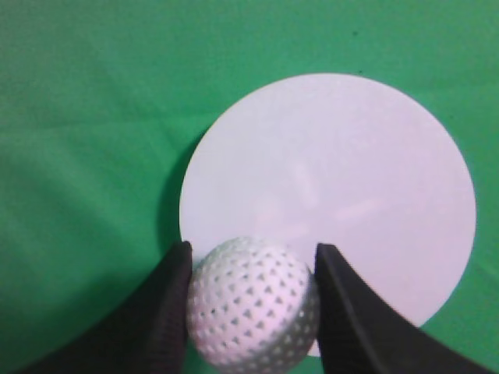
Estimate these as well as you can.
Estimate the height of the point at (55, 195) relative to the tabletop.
0.0 cm
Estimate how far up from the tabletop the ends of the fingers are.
5.7 cm
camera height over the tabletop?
16.9 cm
